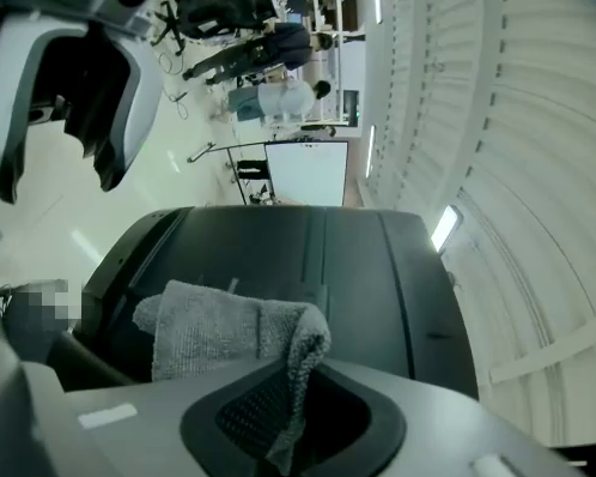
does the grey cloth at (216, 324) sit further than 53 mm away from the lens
yep
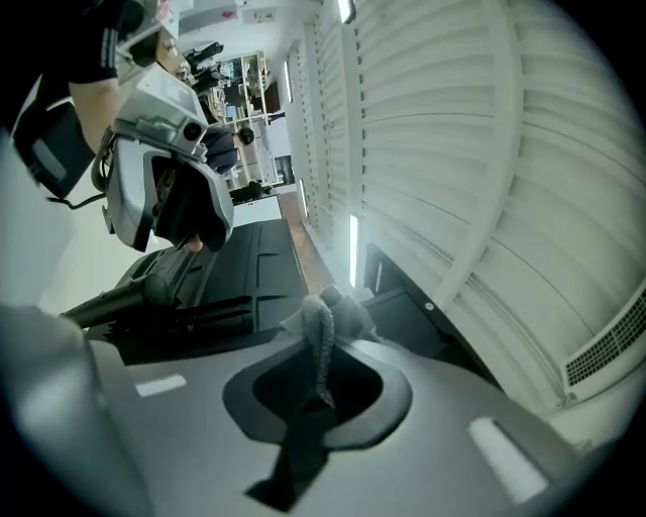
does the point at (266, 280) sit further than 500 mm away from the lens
nope
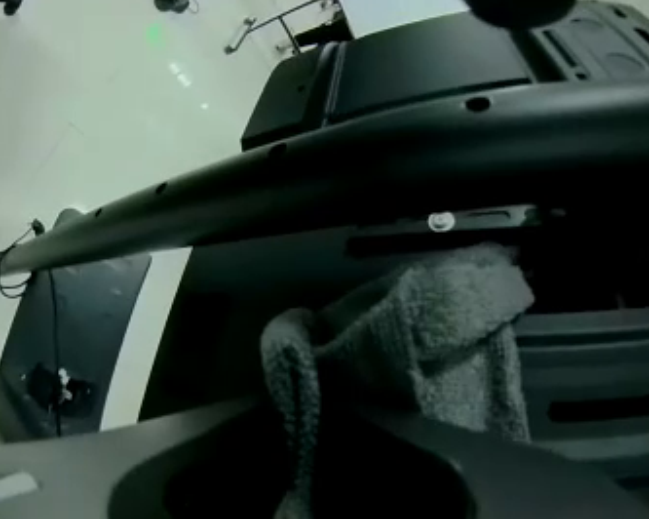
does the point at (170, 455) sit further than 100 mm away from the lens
nope
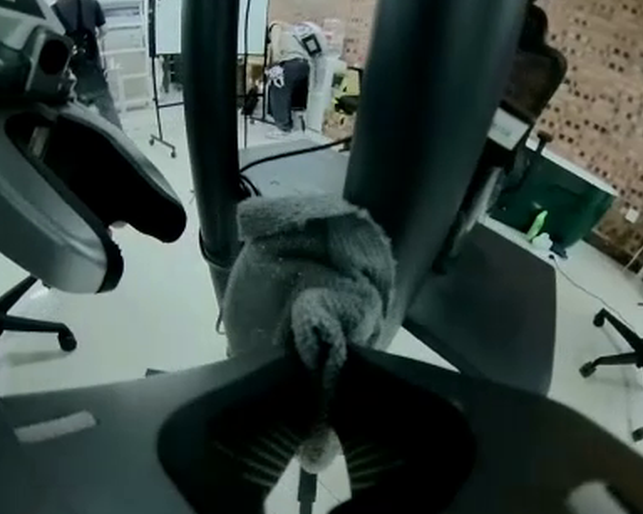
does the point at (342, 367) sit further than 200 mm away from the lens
nope
